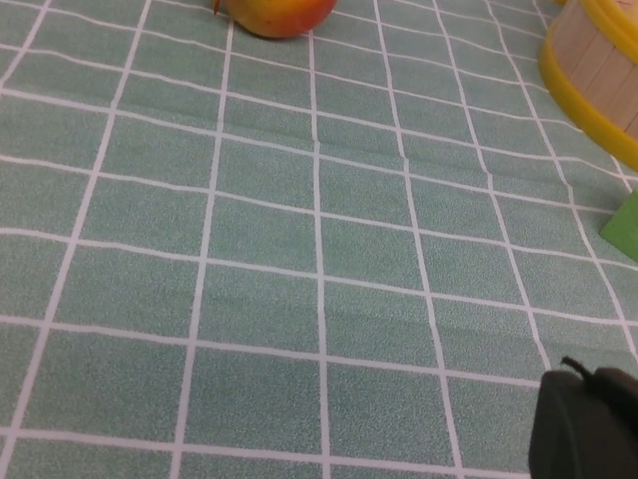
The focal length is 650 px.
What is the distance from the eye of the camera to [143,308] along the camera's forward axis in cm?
22.3

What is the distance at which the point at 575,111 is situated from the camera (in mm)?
411

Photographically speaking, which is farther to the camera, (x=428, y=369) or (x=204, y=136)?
(x=204, y=136)

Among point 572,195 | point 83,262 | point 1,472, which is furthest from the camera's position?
point 572,195

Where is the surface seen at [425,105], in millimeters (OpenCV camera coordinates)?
(61, -77, 378)

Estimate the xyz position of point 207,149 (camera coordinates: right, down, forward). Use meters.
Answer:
(-0.050, -0.040, 0.293)

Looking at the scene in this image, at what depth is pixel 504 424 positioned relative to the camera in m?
0.232

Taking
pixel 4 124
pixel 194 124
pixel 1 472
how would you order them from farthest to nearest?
pixel 194 124 → pixel 4 124 → pixel 1 472

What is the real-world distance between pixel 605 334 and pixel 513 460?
0.294ft

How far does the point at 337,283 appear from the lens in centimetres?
25.7

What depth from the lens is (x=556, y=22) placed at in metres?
0.446

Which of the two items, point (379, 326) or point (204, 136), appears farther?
point (204, 136)

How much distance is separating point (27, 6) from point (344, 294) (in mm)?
221

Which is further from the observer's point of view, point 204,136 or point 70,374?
point 204,136

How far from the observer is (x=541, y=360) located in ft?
0.852

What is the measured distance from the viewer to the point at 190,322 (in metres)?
0.225

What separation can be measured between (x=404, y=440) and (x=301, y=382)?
0.039 meters

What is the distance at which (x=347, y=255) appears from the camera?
27.0cm

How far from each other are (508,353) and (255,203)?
0.394 feet

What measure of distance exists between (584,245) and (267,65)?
19.0 centimetres

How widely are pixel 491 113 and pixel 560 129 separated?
0.045m

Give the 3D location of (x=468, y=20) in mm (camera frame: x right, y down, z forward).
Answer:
(108, -158, 477)

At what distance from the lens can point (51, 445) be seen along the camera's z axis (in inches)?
7.19
